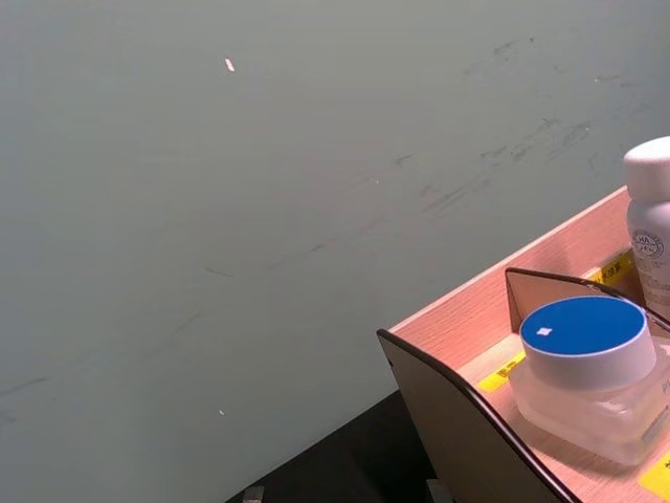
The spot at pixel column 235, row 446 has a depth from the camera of 40.8 cm.
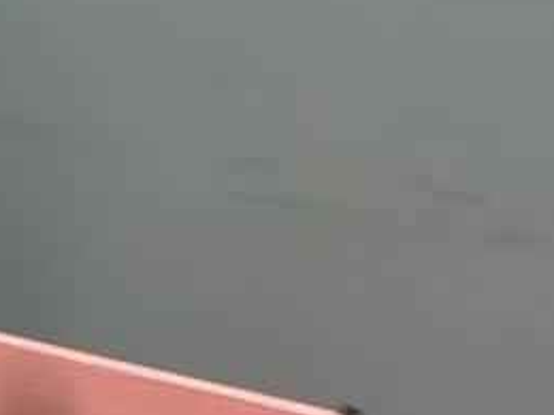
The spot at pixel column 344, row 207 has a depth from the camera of 44.3 cm.
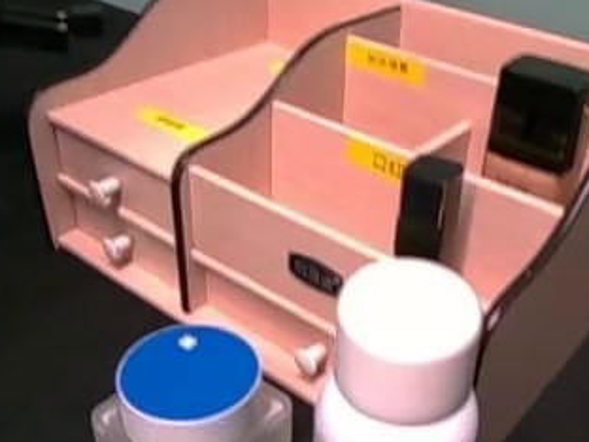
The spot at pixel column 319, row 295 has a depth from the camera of 31.3 cm.
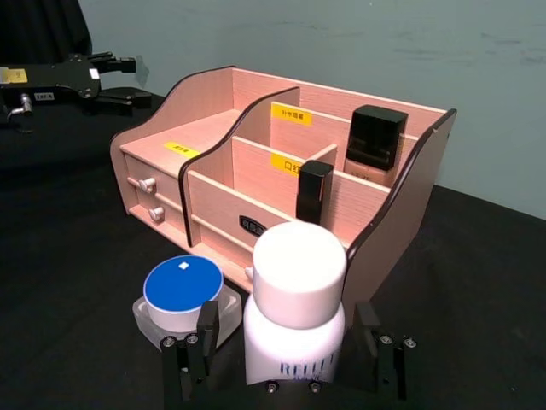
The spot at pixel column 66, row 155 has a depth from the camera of 51.9 cm.
